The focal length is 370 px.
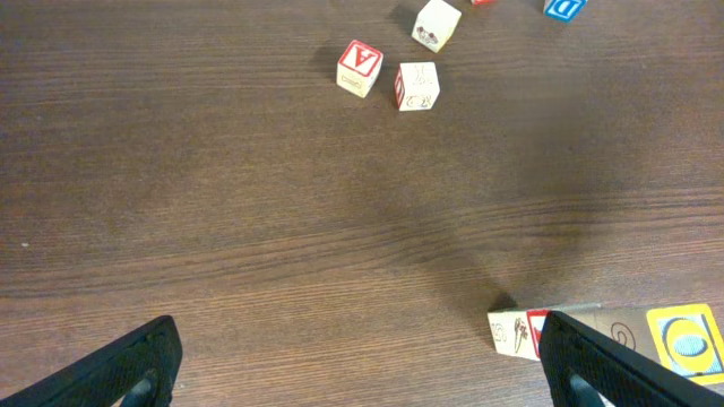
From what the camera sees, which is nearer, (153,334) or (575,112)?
(153,334)

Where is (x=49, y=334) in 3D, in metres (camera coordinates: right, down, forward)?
(-0.224, 0.092, 0.259)

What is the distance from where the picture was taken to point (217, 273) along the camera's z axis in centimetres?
28.2

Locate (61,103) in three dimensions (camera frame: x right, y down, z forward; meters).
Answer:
(-0.256, -0.086, 0.309)

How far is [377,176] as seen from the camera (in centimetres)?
31.8

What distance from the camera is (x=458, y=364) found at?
0.920ft

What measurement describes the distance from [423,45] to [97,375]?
0.367 meters

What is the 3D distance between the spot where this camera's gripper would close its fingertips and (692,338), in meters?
0.146

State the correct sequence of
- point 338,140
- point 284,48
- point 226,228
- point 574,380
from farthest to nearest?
point 284,48 > point 338,140 > point 226,228 > point 574,380

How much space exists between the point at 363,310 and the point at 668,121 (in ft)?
1.173

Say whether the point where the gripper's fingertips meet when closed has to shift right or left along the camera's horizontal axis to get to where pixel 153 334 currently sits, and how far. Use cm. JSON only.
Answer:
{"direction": "left", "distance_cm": 4.7}

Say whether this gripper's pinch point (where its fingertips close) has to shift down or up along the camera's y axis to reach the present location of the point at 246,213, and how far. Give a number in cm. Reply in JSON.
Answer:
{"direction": "up", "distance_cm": 2.7}

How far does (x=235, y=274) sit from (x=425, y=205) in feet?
0.538

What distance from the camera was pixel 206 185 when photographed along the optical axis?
30.1 centimetres

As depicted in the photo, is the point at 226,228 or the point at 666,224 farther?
the point at 666,224

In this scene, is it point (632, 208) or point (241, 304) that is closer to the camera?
point (241, 304)

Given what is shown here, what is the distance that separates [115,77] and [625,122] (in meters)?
0.480

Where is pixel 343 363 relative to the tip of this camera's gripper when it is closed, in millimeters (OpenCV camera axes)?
(-14, 85, 177)

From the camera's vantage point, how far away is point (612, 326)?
16.5cm

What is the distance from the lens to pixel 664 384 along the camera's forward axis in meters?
0.063

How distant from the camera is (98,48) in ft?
1.073

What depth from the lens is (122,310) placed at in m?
0.268

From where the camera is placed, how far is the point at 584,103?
36.1cm

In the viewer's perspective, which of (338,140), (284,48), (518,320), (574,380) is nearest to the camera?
(574,380)

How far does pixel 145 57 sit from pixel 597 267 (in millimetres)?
441

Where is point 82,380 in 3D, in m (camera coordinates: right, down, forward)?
(-0.049, 0.031, 0.063)

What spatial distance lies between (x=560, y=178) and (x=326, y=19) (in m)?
0.269
